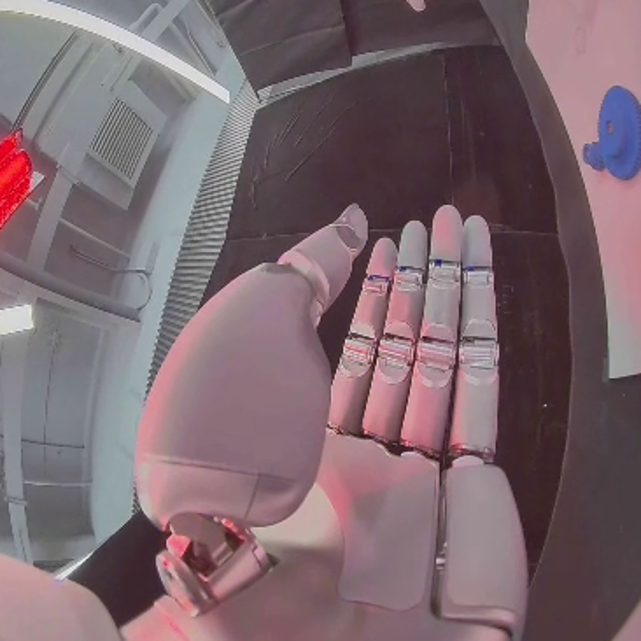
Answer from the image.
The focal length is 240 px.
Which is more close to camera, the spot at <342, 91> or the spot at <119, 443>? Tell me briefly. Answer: Looks like the spot at <342, 91>.
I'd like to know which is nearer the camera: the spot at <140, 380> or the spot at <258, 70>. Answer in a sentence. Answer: That's the spot at <258, 70>.
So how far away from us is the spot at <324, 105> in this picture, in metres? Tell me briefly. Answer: Maybe 0.99m.
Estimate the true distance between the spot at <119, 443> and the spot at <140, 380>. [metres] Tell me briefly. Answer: About 0.50m, straight-line.
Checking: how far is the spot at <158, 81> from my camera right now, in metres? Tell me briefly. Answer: Roughly 1.64m.
